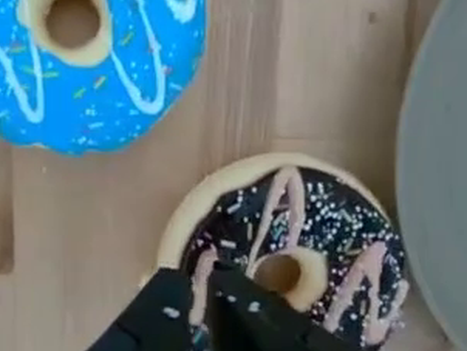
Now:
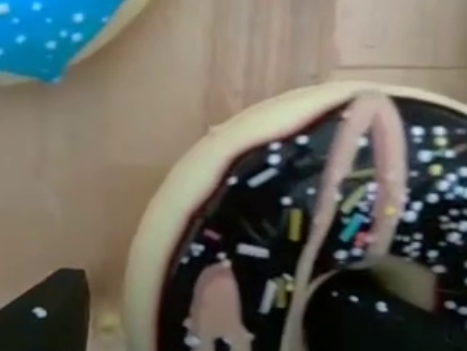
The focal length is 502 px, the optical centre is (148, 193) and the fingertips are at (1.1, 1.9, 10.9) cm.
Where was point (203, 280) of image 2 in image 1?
[202, 258]
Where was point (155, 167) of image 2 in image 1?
[171, 192]
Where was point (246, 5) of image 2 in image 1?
[224, 100]
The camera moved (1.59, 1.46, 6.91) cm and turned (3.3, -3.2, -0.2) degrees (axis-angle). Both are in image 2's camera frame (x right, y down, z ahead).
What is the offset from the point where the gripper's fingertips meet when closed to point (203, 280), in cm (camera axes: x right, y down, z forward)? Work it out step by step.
Same point in image 1: (202, 258)
Lens distortion: small
Corrected for the turn = (202, 258) rotated by (-3.3, 3.2, 0.2) degrees = (231, 289)
Shift in x = 231 - 203 = 28 px
Pixels from centre = 231 - 148 = 83 px
Depth = (focal length × move right - pixels from centre × move ahead) / shift = (502 × 1.59 - 83 × 6.91) / 28 = (798.18 - 573.53) / 28 = 224.65 / 28 = 8.0 cm
Right of the camera = (x - centre x) × depth / focal length = (203 - 148) × 8.0 / 502 = 0.9 cm
Down from the camera = (y - centre y) × depth / focal length = (280 - 193) × 8.0 / 502 = 1.4 cm
Offset = (right, down, depth) - fingertips = (0.9, 1.4, 8.0) - (1.1, 1.9, 10.9) = (-0.2, -0.5, -2.9) cm
Would the fingertips close on that exact spot? maybe
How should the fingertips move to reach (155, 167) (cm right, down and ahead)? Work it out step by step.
Same point in image 1: (171, 192)
Lens distortion: small
Corrected for the turn = (171, 192) rotated by (-3.3, 3.2, 0.2) degrees = (199, 221)
Shift in y = 221 - 167 = 54 px
Pixels from centre = 221 - 193 = 28 px
Depth = (focal length × move down - pixels from centre × move ahead) / shift = (502 × 1.46 - 28 × 6.91) / 54 = (732.92 - 193.48) / 54 = 539.44 / 54 = 10.0 cm
Right of the camera = (x - centre x) × depth / focal length = (155 - 148) × 10.0 / 502 = 0.1 cm
Down from the camera = (y - centre y) × depth / focal length = (167 - 193) × 10.0 / 502 = -0.5 cm
Offset = (right, down, depth) - fingertips = (0.1, -0.5, 10.0) - (1.1, 1.9, 10.9) = (-1.0, -2.4, -0.9) cm
Would the fingertips close on that exact spot? no
